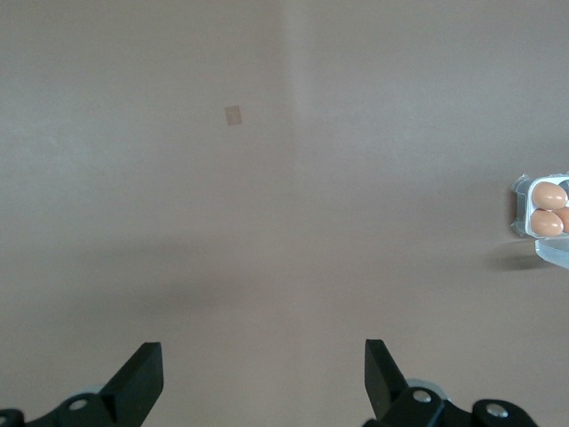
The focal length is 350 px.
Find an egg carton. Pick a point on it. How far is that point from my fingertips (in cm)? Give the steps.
Where the fingertips would meet: at (265, 347), depth ≈ 16.4 cm
Egg carton: at (552, 246), depth ≈ 55.6 cm
Forward = object depth − fingertip depth = 55.6 − 16.4 = 39.2 cm
Right of the fingertips ≈ 44.2 cm
Down from the fingertips ≈ -1.4 cm
Total distance = √(forward² + right² + down²) = √(39.2² + 44.2² + (-1.4)²) = 59.1 cm
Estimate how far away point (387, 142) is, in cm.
57.0
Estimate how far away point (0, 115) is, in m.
0.541
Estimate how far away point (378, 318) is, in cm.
60.9
